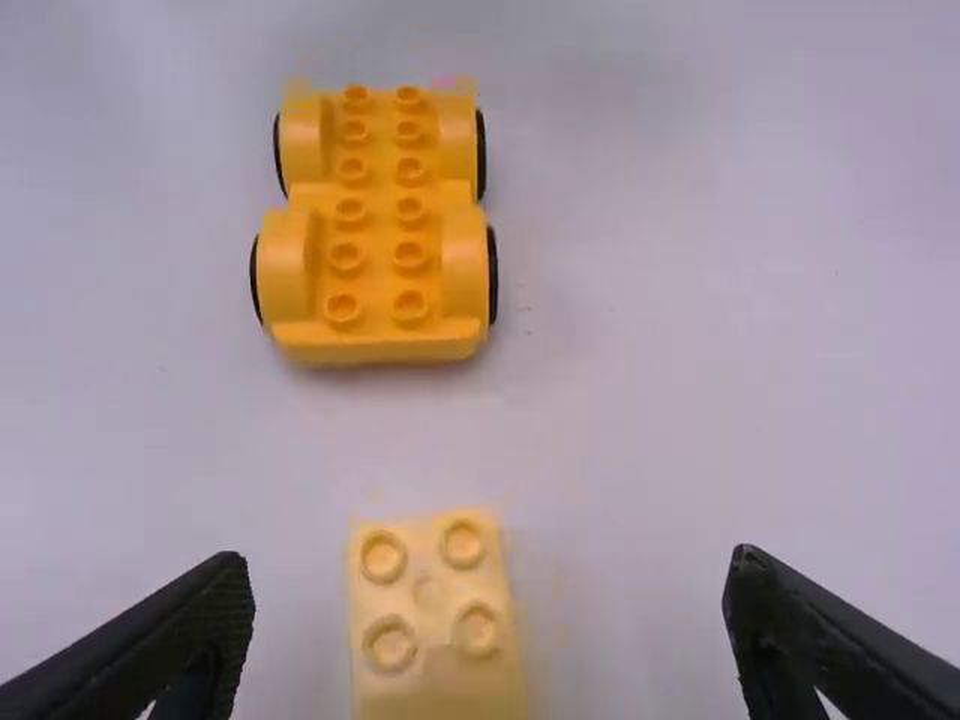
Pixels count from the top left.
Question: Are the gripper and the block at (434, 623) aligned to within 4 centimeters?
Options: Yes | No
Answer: Yes

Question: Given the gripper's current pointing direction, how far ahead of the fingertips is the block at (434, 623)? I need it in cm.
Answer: 0.9 centimeters

